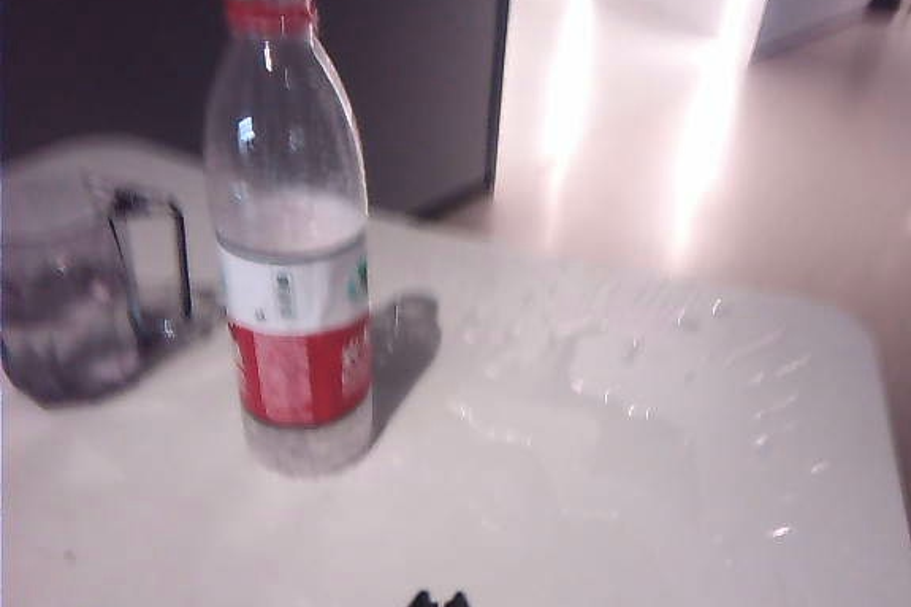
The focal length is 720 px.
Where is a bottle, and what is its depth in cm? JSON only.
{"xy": [293, 281], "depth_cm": 30.0}
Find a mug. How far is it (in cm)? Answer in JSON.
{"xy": [72, 297], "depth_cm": 36.2}
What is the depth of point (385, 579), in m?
0.325
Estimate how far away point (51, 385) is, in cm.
38.5
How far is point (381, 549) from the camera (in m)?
0.339
